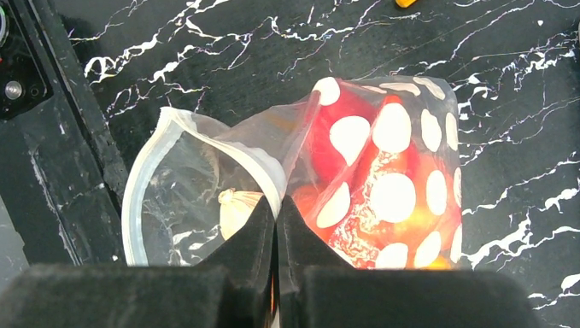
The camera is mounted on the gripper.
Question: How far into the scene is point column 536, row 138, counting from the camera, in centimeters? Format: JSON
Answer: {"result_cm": 33}

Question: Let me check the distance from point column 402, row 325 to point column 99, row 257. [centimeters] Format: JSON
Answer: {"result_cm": 42}

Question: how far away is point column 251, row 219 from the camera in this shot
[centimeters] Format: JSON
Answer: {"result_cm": 12}

